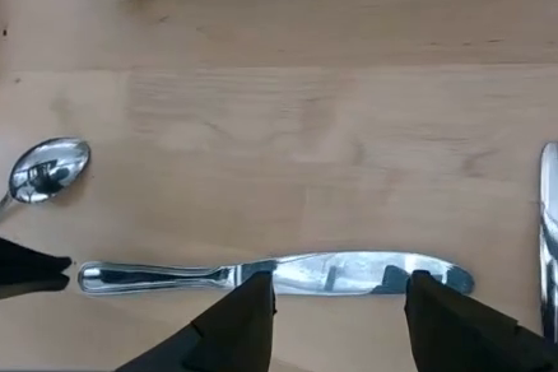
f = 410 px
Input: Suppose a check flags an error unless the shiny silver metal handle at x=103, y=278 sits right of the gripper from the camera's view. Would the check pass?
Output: No.
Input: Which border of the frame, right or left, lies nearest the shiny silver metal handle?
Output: Left.
